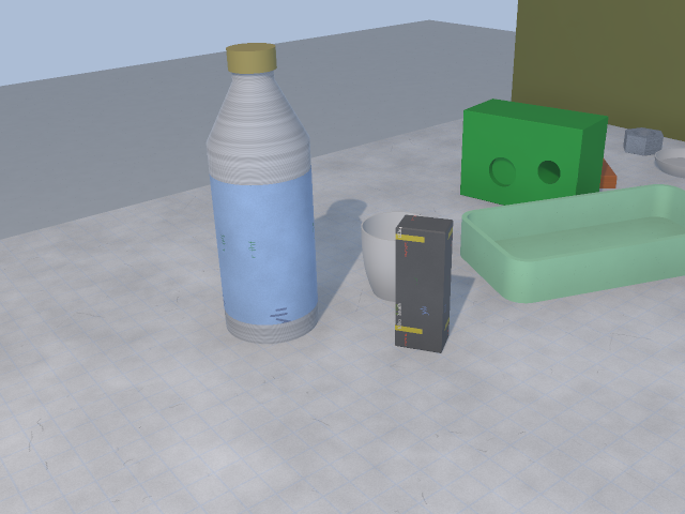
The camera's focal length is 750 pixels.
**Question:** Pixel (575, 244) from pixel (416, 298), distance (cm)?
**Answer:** 21 centimetres

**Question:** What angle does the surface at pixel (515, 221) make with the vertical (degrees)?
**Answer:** 0 degrees

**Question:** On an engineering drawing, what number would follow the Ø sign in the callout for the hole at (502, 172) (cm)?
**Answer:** 3 centimetres

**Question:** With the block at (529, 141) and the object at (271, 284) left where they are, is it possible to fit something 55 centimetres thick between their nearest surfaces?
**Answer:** no

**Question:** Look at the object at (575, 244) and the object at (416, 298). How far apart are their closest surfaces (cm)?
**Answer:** 7 centimetres

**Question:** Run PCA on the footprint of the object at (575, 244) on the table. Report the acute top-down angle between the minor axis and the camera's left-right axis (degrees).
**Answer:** 74 degrees

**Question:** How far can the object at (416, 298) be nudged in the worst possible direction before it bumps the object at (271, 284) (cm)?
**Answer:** 6 centimetres

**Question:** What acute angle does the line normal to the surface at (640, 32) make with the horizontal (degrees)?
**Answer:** 0 degrees

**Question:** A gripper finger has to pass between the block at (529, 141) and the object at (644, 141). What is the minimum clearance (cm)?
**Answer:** 17 centimetres

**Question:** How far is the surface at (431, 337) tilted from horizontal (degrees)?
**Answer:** 90 degrees

